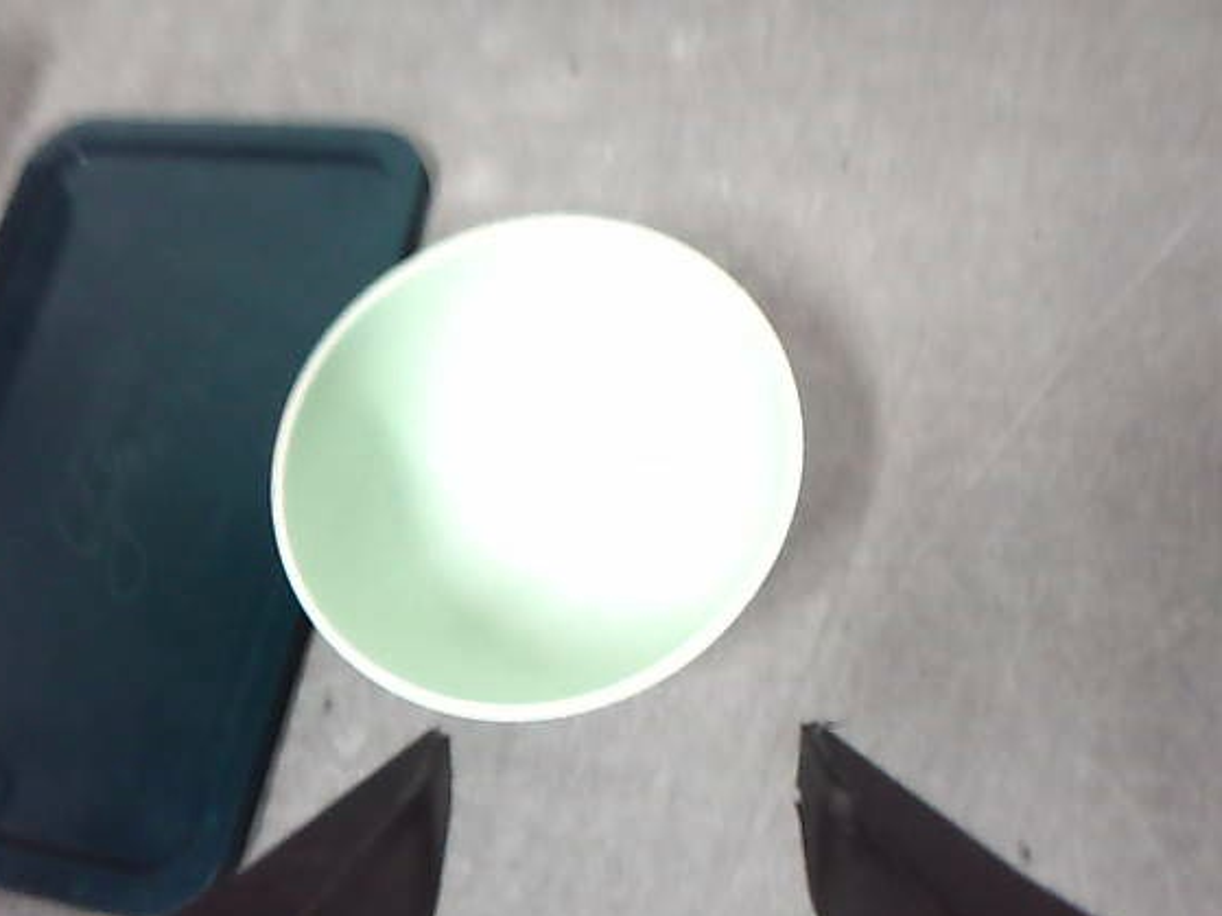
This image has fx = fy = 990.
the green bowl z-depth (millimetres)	309
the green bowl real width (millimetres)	135
